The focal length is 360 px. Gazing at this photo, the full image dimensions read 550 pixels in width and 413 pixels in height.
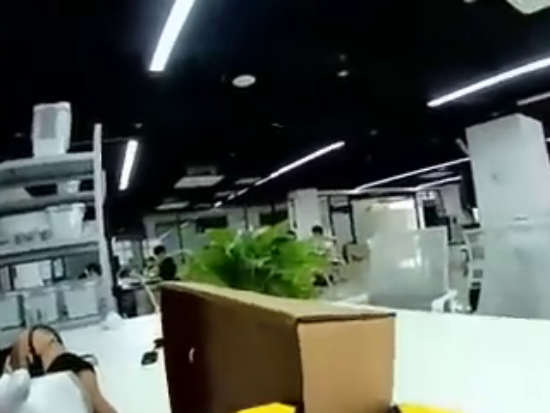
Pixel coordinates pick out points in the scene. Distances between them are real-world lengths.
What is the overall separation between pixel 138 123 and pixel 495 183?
15.451 ft

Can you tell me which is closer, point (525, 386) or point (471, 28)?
point (525, 386)

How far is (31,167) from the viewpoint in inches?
81.68

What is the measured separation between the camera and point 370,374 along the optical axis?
0.110 metres

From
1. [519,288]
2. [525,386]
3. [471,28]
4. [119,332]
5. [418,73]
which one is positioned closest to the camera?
[525,386]

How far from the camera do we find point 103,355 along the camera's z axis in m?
1.020

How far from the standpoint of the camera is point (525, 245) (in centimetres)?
82.4

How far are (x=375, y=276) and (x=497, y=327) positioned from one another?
1057 mm

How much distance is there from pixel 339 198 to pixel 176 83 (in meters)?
2.691

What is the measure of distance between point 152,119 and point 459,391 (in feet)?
13.010

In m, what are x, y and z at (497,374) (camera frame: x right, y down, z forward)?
(0.369, 0.280, 0.478)

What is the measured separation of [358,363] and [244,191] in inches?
205.01

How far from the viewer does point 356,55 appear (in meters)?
3.048

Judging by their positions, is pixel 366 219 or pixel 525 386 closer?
pixel 525 386

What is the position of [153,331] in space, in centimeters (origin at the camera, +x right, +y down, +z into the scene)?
(-49.2, 47.3, 131.5)

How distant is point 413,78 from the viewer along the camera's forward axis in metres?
3.388

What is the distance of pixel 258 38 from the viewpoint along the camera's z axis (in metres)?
2.765

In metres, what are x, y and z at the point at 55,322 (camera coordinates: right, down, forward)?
(-1.432, 0.678, 1.921)

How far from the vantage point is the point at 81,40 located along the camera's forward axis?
232.9 cm

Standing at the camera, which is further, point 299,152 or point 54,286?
point 299,152

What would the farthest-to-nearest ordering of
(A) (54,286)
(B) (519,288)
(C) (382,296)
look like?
(A) (54,286), (C) (382,296), (B) (519,288)

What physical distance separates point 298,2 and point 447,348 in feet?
8.147

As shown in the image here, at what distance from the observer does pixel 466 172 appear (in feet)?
15.311
